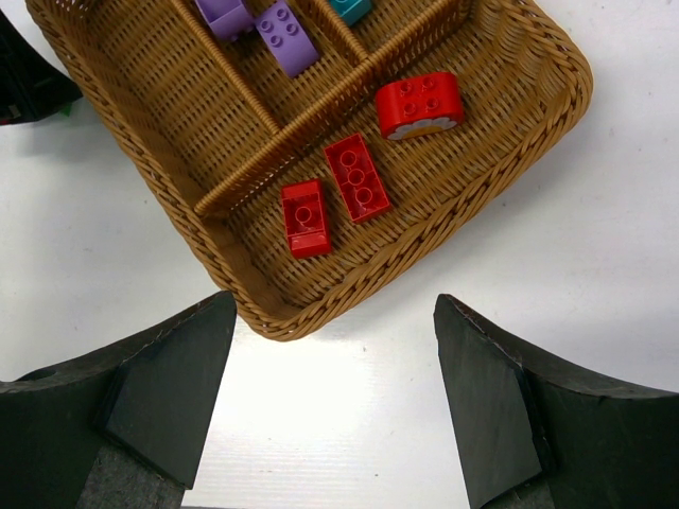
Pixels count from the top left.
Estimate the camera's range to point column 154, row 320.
38.6 cm
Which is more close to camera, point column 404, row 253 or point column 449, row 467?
point column 404, row 253
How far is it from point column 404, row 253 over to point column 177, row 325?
20.0 cm
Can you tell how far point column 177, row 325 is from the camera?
10.8 cm
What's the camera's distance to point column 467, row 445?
10.8 cm
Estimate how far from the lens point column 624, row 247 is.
31.4 cm
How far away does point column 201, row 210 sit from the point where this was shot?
31.4 cm
